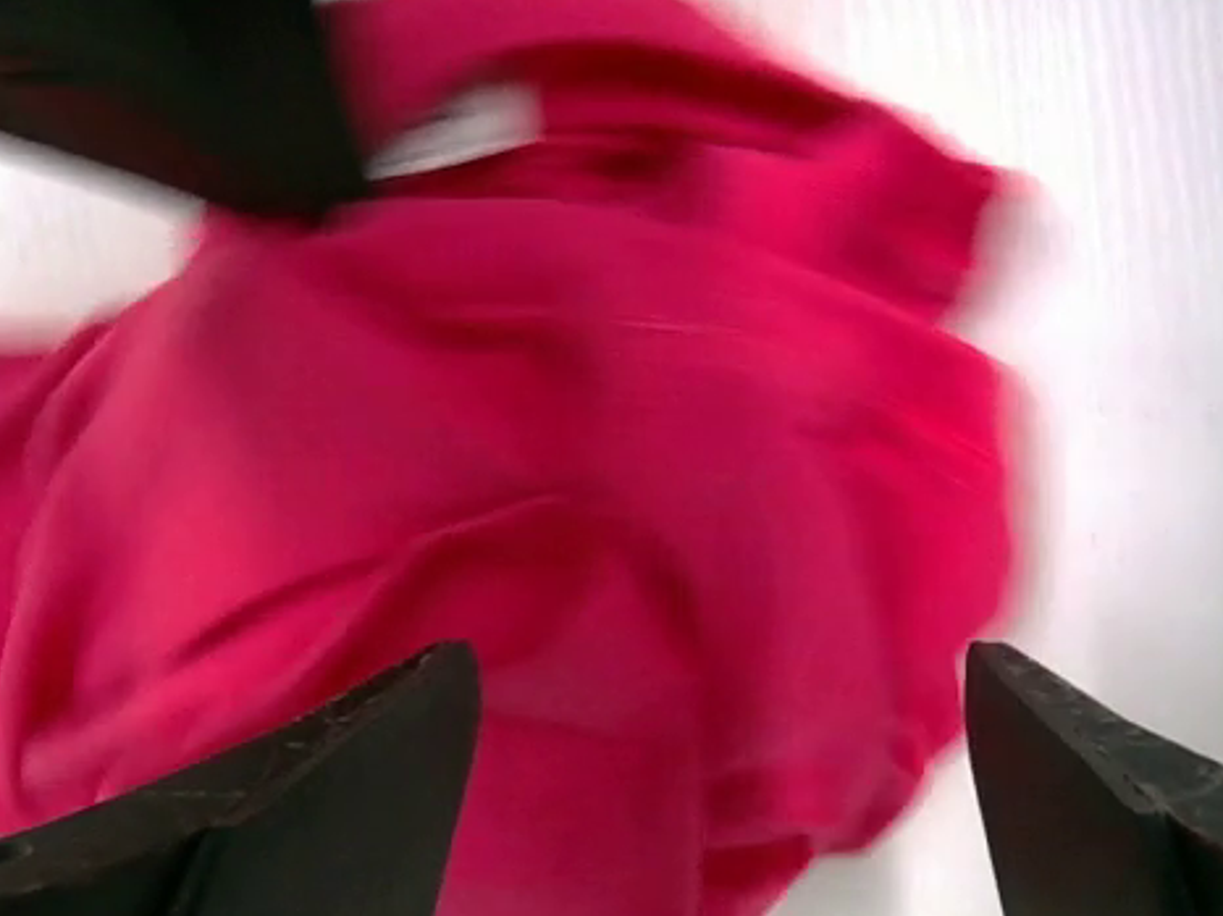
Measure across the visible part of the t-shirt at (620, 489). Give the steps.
Physical span: about 23.2 cm
Edges: (73, 334), (1012, 600)
Span in the image = sqrt((1012 - 73)^2 + (600 - 334)^2) = 976 px
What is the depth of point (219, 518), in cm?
18.8
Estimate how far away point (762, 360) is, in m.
0.18
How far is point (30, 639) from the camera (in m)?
0.21
